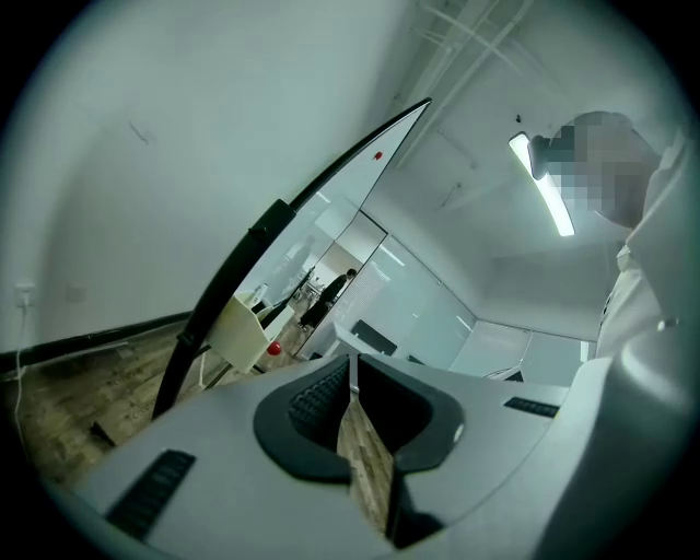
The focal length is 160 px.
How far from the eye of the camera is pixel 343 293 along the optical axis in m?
2.275

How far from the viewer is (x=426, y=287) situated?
2.481 m

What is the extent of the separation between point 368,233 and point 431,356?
7.538 ft

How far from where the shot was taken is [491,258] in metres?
2.740

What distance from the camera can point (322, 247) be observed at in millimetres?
1045

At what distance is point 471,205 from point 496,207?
1.278 feet

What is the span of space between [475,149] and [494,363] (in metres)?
3.002

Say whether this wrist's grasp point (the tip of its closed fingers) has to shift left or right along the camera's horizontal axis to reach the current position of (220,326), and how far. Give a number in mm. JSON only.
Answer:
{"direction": "left", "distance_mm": 240}

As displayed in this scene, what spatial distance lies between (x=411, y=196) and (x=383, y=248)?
3.528 feet

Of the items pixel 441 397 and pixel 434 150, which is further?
pixel 434 150

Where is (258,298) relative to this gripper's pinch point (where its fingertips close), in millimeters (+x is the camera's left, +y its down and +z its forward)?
(208, -5, 218)

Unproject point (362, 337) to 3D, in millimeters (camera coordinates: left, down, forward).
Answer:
(-164, 889, 2276)

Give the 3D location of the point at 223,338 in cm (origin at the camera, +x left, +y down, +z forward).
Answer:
(22.9, 11.3, 24.2)

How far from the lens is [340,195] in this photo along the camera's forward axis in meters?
0.473

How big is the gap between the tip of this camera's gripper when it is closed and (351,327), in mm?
2257

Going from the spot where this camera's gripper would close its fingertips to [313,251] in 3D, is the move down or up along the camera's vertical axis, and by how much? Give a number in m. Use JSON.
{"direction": "up", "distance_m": 0.180}

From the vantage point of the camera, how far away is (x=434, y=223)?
100.45 inches

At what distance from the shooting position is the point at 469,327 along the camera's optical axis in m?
2.587

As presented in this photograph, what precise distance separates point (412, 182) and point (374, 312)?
2.270m

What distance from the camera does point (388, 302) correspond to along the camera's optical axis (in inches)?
93.57

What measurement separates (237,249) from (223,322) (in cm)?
13.6

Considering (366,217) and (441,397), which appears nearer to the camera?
(441,397)

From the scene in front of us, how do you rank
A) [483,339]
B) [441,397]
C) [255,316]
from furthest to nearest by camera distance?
[483,339]
[255,316]
[441,397]

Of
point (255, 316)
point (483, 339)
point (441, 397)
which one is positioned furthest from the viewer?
point (483, 339)

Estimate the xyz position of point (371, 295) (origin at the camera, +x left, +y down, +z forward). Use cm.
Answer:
(-29.0, 29.1, 234.1)

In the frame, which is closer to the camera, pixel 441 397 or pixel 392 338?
pixel 441 397

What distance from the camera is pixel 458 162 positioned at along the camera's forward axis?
5.738ft
